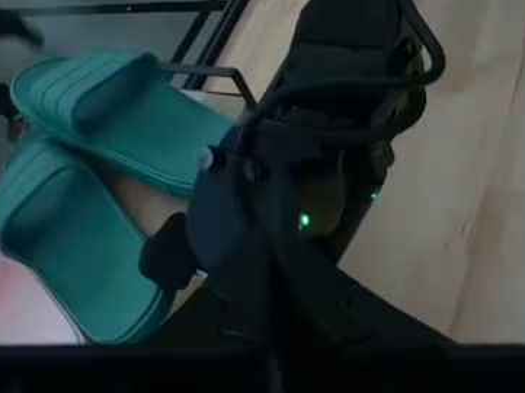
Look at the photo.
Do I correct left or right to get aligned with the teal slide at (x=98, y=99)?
The answer is left.
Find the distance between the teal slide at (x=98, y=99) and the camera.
The teal slide at (x=98, y=99) sits about 40.1 centimetres away.
